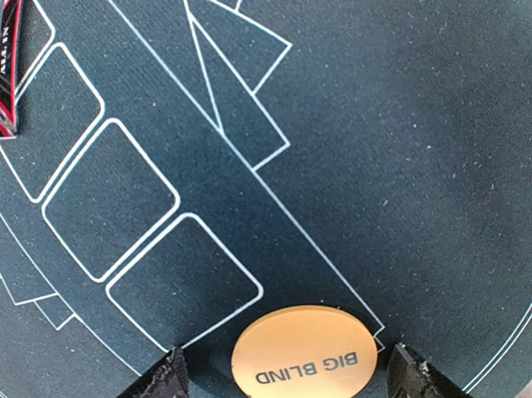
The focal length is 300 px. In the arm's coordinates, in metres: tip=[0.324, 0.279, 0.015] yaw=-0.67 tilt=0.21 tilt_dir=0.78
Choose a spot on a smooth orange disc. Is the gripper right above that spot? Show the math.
Smooth orange disc: at (305, 358)
Spot straight below the gripper: (290, 367)
Error right in the image ≈ 0.004 m
Error up in the image ≈ 0.007 m
Image right, in the arm's axes = (cos(yaw), sin(yaw)) = (cos(-0.67), sin(-0.67)) = (0.784, -0.621)
Image up, in the arm's axes = (-sin(yaw), cos(yaw)) = (0.621, 0.784)
Move = error right * image right + error up * image up = 0.004 * (0.784, -0.621) + 0.007 * (0.621, 0.784) = (0.007, 0.003) m
Target = tip + move = (0.324, 0.279) + (0.007, 0.003) = (0.331, 0.282) m
Length of the move = sqrt(0.007^2 + 0.003^2) = 0.008 m
Lined up (within 0.02 m)? 0.008 < 0.02, so yes
